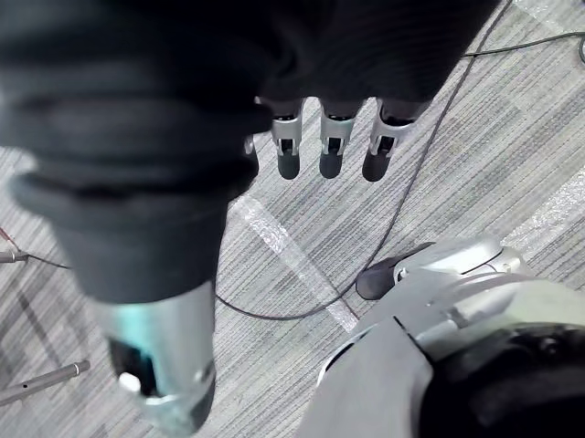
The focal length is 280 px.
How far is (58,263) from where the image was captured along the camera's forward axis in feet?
2.75

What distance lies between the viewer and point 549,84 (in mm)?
526

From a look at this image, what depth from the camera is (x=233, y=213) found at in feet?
2.26

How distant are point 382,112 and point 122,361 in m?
0.13

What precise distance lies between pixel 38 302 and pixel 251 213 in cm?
75.6

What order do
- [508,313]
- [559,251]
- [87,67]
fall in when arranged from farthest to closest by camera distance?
[559,251]
[508,313]
[87,67]

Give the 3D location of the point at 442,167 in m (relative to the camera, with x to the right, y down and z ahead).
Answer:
(0.328, -0.128, 0.571)

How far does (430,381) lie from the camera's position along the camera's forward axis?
11.3 cm

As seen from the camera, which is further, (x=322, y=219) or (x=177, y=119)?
(x=322, y=219)

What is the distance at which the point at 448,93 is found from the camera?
0.57 metres

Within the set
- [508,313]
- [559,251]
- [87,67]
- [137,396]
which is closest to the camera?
[87,67]

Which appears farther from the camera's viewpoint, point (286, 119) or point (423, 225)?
point (423, 225)

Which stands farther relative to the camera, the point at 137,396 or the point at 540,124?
the point at 540,124

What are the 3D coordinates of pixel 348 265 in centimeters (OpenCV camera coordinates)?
(14.2, 8.2, 61.2)

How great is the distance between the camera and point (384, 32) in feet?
0.20

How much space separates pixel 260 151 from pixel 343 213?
251 millimetres

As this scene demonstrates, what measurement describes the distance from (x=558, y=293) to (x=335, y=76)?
0.514 ft

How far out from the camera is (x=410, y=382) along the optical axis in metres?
0.11

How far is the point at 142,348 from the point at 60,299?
1.01 m

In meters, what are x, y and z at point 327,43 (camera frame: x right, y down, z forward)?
(0.010, -0.042, 0.062)

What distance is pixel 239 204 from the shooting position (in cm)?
68.5

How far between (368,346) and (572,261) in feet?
2.00

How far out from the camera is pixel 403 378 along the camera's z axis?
0.11m
